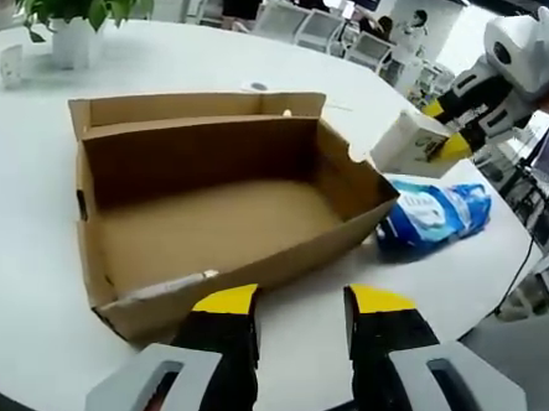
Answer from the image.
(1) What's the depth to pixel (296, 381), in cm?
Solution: 18.9cm
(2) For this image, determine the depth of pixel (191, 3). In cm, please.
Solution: 239.6cm
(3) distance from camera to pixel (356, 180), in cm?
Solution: 30.2cm
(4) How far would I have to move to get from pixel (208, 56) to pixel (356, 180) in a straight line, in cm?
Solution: 57.2cm
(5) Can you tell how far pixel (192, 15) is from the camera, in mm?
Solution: 2511mm
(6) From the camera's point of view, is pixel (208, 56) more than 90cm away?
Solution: no
